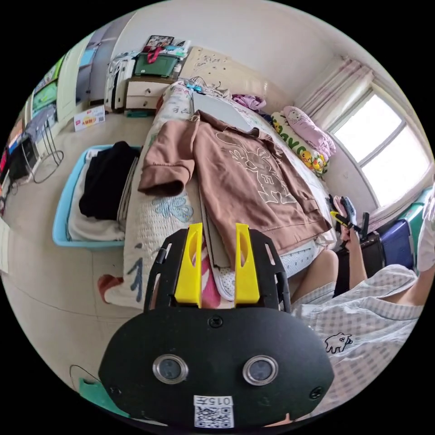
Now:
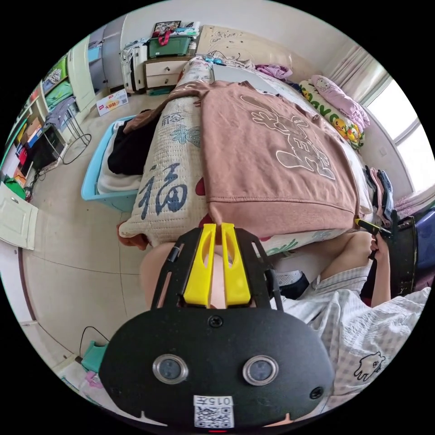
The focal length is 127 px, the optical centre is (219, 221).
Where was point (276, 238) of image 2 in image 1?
hidden
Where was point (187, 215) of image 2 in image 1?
hidden
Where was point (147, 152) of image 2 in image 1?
[119, 195]
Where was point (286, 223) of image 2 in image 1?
hidden
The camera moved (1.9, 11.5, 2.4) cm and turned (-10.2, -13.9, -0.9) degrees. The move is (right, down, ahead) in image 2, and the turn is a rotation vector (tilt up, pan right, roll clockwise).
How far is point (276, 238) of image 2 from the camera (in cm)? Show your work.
Match in image 1: hidden, so can't triangulate
Estimated depth ~ 25.5 cm
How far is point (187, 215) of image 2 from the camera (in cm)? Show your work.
Match in image 1: hidden, so can't triangulate
Estimated depth ~ 19.8 cm
